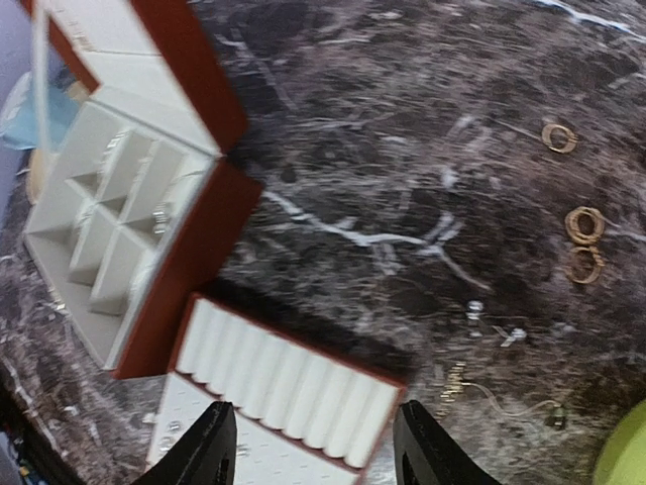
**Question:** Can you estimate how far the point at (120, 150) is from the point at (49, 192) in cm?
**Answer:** 11.1 cm

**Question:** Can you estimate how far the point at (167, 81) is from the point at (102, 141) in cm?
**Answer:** 19.0 cm

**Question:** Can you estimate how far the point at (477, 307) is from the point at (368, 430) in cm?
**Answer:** 9.6 cm

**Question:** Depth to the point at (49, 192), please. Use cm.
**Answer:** 29.7 cm

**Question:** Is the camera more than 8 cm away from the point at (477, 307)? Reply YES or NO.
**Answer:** YES

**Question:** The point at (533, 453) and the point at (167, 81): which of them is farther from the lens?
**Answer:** the point at (167, 81)

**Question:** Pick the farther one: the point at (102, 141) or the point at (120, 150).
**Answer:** the point at (102, 141)

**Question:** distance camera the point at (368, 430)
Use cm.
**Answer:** 17.5 cm

